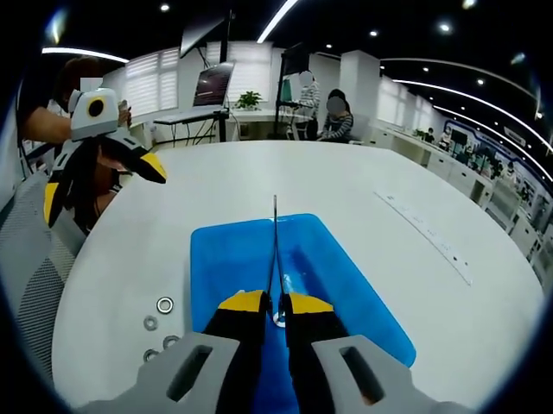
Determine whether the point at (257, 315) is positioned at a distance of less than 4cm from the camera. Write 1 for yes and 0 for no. 0
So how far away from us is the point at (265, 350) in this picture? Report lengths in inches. Maybe 4.4in.
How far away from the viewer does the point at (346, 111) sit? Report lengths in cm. Estimated at 179.4cm.
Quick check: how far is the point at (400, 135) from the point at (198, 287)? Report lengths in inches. Straight line: 132.5in.
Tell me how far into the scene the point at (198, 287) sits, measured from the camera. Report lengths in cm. Estimated at 11.0cm.
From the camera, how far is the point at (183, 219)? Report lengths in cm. Its depth is about 24.5cm.
